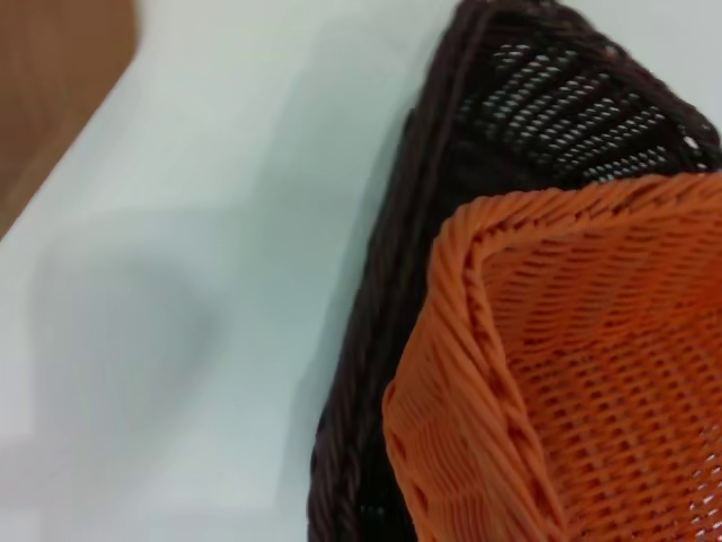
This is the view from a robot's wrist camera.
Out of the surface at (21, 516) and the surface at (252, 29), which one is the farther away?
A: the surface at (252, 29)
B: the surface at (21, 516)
A
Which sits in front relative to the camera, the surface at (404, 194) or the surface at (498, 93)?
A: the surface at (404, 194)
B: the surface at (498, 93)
A
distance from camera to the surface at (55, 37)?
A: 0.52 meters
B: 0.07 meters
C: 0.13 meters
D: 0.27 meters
D
